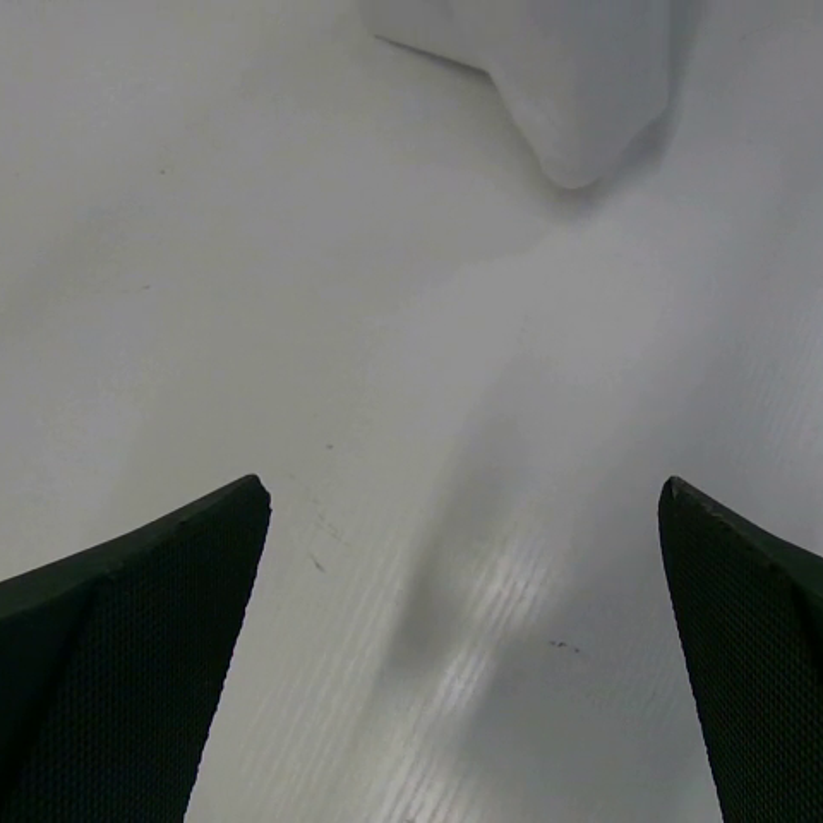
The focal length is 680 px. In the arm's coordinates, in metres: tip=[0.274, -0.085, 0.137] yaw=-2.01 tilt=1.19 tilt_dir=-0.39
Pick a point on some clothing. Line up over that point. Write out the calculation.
Clothing: pixel (580, 103)
Spot straight below the gripper: (512, 555)
Error right in the picture ≈ 0.034 m
Error up in the picture ≈ 0.164 m
Picture right, in the arm's axes = (cos(yaw), sin(yaw)) = (cos(-2.01), sin(-2.01)) = (-0.425, -0.905)
Picture up, in the arm's axes = (-sin(yaw), cos(yaw)) = (0.905, -0.425)
Move = error right × picture right + error up × picture up = 0.034 × (-0.425, -0.905) + 0.164 × (0.905, -0.425) = (0.134, -0.100) m
New position = tip + move = (0.274, -0.085) + (0.134, -0.100) = (0.408, -0.185) m
Distance to move = √(0.134² + (-0.100)²) = 0.167 m
Lined up to begin with (within 0.02 m)? 0.167 ≥ 0.02, so no
